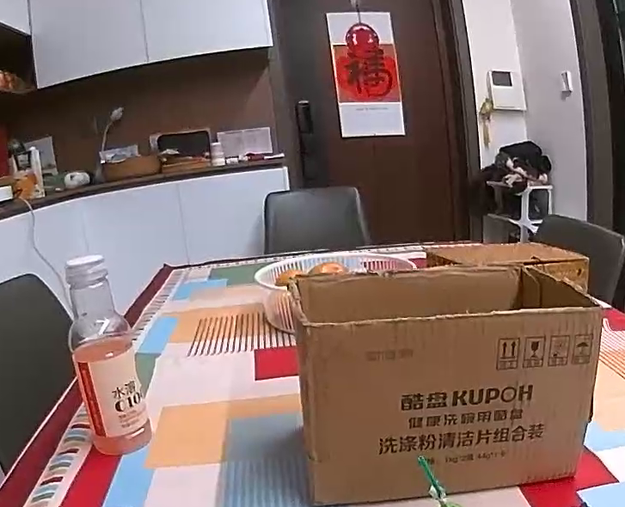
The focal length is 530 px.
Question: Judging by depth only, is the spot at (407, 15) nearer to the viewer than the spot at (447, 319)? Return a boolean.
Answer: False

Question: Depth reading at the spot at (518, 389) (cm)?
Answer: The spot at (518, 389) sits 35 cm from the camera.

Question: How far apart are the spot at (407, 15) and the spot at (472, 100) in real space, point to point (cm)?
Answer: Straight-line distance, the spot at (407, 15) to the spot at (472, 100): 56 cm.

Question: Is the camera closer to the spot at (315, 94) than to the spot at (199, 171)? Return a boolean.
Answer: False

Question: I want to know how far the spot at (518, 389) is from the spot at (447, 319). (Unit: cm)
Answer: The Euclidean distance from the spot at (518, 389) to the spot at (447, 319) measures 8 cm.

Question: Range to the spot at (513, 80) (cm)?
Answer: The distance from the camera to the spot at (513, 80) comes out to 247 cm.

